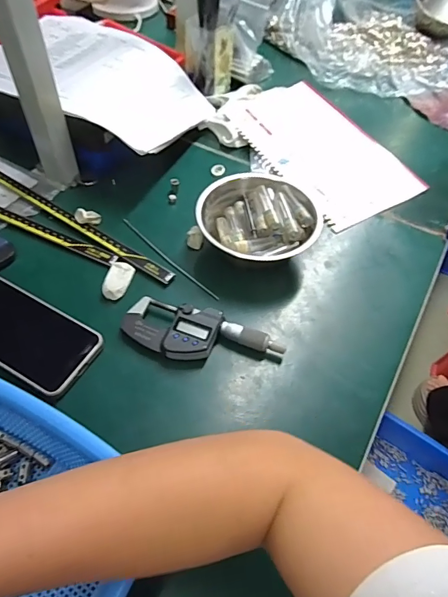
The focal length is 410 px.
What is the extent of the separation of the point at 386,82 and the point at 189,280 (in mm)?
542

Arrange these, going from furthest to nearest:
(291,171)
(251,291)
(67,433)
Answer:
(291,171)
(251,291)
(67,433)

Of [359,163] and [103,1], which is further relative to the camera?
[103,1]

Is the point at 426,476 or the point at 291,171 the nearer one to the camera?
the point at 291,171

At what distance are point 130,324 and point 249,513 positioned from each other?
0.23 meters

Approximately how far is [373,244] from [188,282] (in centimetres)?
22.3

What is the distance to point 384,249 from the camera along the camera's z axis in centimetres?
48.7

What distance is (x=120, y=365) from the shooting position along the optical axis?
369 mm

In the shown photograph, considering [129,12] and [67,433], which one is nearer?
[67,433]

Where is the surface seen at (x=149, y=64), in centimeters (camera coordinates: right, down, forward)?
(-10.5, -32.0, 58.9)

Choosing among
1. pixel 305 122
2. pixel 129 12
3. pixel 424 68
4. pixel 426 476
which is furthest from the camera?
pixel 426 476

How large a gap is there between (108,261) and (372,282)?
0.29 meters

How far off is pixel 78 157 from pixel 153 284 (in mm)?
224

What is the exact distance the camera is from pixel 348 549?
0.519 feet

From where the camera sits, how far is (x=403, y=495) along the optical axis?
1.03 meters

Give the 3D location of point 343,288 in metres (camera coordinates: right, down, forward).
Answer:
(0.127, -0.009, 0.445)

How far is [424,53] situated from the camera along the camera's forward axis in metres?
0.82

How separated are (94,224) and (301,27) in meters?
0.56

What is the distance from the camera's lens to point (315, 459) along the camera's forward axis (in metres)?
0.21

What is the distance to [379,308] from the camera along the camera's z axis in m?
0.42

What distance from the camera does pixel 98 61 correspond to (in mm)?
556

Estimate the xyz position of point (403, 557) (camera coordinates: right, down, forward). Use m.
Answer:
(0.068, 0.100, 0.151)

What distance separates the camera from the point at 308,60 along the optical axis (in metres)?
0.72
